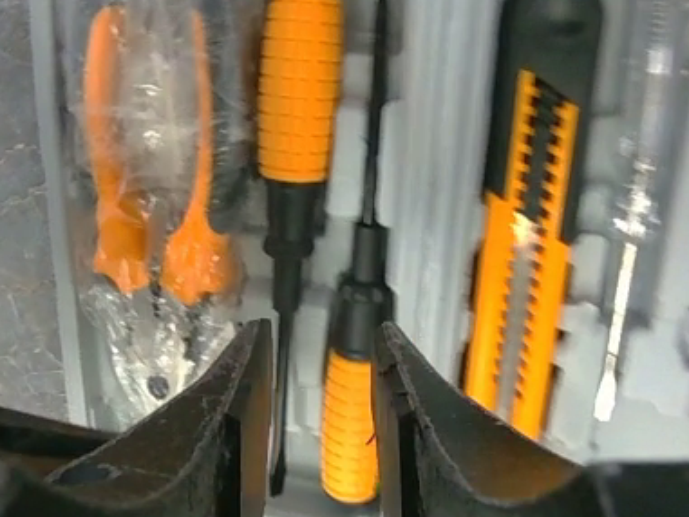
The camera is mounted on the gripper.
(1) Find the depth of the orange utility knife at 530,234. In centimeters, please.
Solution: 19.9
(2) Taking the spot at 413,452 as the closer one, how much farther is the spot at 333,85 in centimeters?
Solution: 11.4
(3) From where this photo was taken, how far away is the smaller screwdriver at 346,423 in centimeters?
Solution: 22.7
